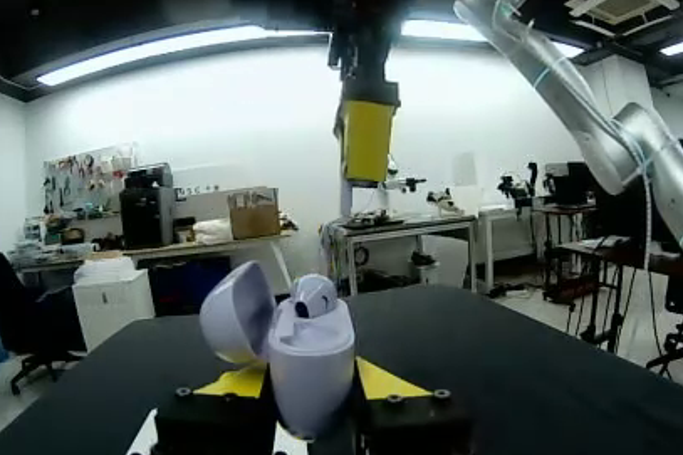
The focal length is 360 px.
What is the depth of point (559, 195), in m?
2.34
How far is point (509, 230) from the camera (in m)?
3.25
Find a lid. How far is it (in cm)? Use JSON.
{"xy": [230, 313], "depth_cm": 9.5}
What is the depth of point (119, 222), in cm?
291.4
